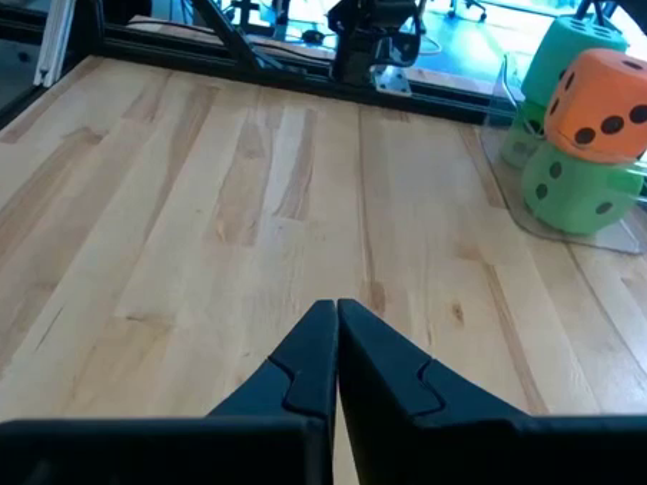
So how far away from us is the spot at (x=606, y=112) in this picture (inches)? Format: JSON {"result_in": 17}
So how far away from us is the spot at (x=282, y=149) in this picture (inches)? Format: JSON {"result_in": 21}
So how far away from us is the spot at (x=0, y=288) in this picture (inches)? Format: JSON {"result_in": 12}
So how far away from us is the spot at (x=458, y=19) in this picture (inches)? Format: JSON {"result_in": 156}
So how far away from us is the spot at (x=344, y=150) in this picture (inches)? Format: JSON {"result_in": 22}
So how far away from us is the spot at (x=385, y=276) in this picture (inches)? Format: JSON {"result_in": 16}
